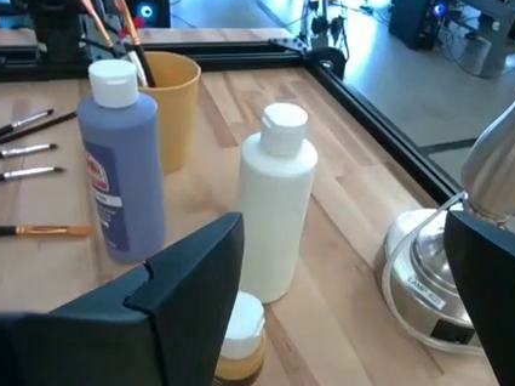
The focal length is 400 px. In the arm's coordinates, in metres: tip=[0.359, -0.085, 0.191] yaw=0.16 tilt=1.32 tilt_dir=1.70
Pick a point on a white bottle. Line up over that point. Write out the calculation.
White bottle: pixel (279, 157)
Going straight down, the gripper lands: below the image
Gap right in the image: about -0.027 m
Gap up in the image: about 0.121 m
Image right, in the arm's axes = (cos(yaw), sin(yaw)) = (cos(0.16), sin(0.16)) = (0.987, 0.159)
Image up, in the arm's axes = (-sin(yaw), cos(yaw)) = (-0.159, 0.987)
Move = gap right * image right + gap up * image up = -0.027 * (0.987, 0.159) + 0.121 * (-0.159, 0.987) = (-0.046, 0.115) m
New position = tip + move = (0.359, -0.085) + (-0.046, 0.115) = (0.313, 0.030) m
Length of the move = sqrt((-0.046)^2 + 0.115^2) = 0.124 m
Lined up already (within 0.02 m)? 0.124 >= 0.02, so no
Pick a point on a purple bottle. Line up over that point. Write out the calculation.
Purple bottle: pixel (118, 112)
Going straight down, the gripper lands: below the image
Gap right in the image: about -0.133 m
Gap up in the image: about 0.145 m
Image right, in the arm's axes = (cos(yaw), sin(yaw)) = (cos(0.16), sin(0.16)) = (0.987, 0.159)
Image up, in the arm's axes = (-sin(yaw), cos(yaw)) = (-0.159, 0.987)
Move = gap right * image right + gap up * image up = -0.133 * (0.987, 0.159) + 0.145 * (-0.159, 0.987) = (-0.154, 0.122) m
New position = tip + move = (0.359, -0.085) + (-0.154, 0.122) = (0.205, 0.037) m
Length of the move = sqrt((-0.154)^2 + 0.122^2) = 0.196 m
Lined up already (within 0.02 m)? 0.196 >= 0.02, so no
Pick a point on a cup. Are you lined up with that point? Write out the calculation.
Cup: pixel (175, 69)
Going straight down, the gripper lands: below the image
Gap right in the image: about -0.150 m
Gap up in the image: about 0.315 m
Image right, in the arm's axes = (cos(yaw), sin(yaw)) = (cos(0.16), sin(0.16)) = (0.987, 0.159)
Image up, in the arm's axes = (-sin(yaw), cos(yaw)) = (-0.159, 0.987)
Move = gap right * image right + gap up * image up = -0.150 * (0.987, 0.159) + 0.315 * (-0.159, 0.987) = (-0.198, 0.287) m
New position = tip + move = (0.359, -0.085) + (-0.198, 0.287) = (0.161, 0.202) m
Length of the move = sqrt((-0.198)^2 + 0.287^2) = 0.349 m
Lined up (within 0.02 m)? 0.349 >= 0.02, so no
